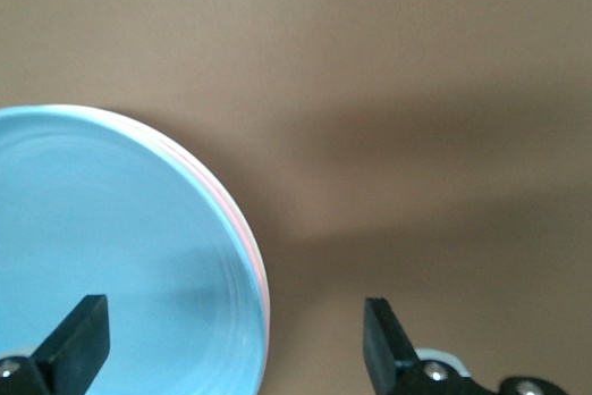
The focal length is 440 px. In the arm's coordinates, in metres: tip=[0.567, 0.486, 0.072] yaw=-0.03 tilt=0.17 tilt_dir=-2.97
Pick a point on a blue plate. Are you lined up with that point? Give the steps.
Blue plate: pixel (41, 207)
Spot straight below the gripper: (269, 241)
Error right in the picture: about -0.121 m
Error up in the picture: about 0.019 m
Picture right, in the arm's axes = (cos(yaw), sin(yaw)) = (cos(-0.03), sin(-0.03)) = (1.000, -0.030)
Picture up, in the arm's axes = (-sin(yaw), cos(yaw)) = (0.030, 1.000)
Move = error right * picture right + error up * picture up = -0.121 * (1.000, -0.030) + 0.019 * (0.030, 1.000) = (-0.120, 0.023) m
New position = tip + move = (0.567, 0.486) + (-0.120, 0.023) = (0.447, 0.509) m
Distance to move = sqrt((-0.120)^2 + 0.023^2) = 0.122 m
Lined up (within 0.02 m)? 0.122 >= 0.02, so no
